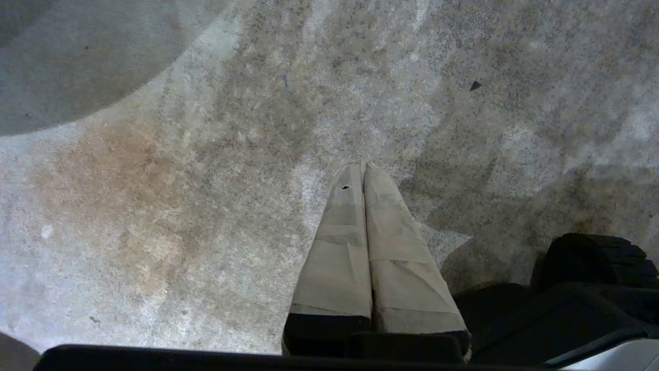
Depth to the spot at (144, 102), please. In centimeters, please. about 45.4 centimeters
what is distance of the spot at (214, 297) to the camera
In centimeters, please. about 53.8 centimeters
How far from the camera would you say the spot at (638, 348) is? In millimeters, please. about 249 millimeters
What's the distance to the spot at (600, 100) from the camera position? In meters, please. about 0.424 meters
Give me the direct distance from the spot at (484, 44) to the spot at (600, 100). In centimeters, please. about 17.0 centimeters
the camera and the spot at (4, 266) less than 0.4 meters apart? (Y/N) N
